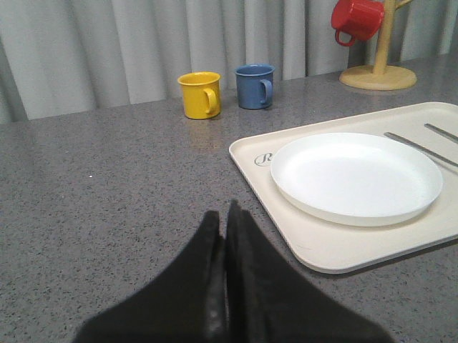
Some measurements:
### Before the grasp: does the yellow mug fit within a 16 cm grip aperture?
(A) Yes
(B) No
(A)

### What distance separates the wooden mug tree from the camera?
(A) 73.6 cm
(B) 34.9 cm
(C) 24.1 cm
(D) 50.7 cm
(A)

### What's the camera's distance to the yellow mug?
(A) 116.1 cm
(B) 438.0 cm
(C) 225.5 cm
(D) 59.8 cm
(D)

